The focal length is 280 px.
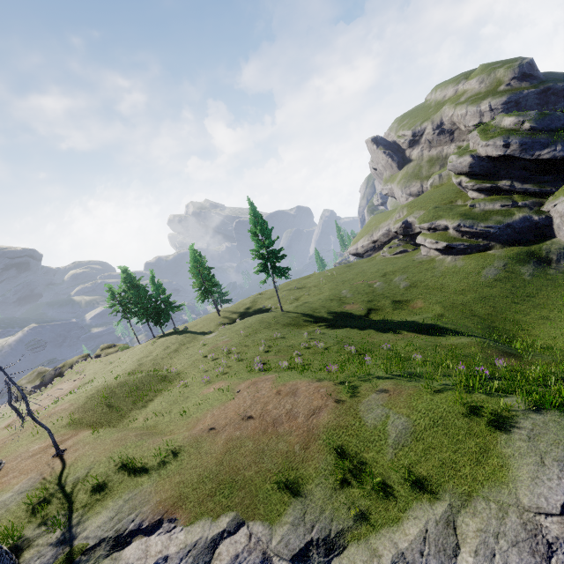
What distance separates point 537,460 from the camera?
784cm

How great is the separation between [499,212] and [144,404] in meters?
45.0

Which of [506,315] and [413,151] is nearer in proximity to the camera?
[506,315]

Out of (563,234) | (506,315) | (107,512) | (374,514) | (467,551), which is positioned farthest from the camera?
(563,234)

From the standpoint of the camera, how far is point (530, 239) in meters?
34.4

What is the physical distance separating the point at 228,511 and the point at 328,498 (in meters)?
3.57

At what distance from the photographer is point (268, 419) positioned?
44.4ft

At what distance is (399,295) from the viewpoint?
3519cm

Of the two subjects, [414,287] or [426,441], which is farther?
[414,287]

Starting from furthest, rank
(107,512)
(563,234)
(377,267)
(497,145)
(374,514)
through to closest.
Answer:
(377,267) > (497,145) > (563,234) > (107,512) > (374,514)

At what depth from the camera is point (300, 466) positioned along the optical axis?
36.0ft

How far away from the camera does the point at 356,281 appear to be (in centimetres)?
4316

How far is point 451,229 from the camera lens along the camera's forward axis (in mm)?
39156

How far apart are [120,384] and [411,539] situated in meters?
23.5

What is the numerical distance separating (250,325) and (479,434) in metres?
27.2

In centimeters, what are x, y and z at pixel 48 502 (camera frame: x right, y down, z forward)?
(-988, 932, 1191)

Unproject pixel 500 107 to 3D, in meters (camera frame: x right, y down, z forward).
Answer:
(39.08, -31.19, 50.53)

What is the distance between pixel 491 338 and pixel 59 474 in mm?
27907

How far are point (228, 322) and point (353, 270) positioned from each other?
76.1ft

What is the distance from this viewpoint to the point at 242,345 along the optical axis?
28438mm

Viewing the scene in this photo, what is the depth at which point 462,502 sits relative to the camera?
796 centimetres

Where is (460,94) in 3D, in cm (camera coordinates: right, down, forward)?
(3840, -4030, 6069)

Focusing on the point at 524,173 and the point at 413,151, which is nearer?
the point at 524,173
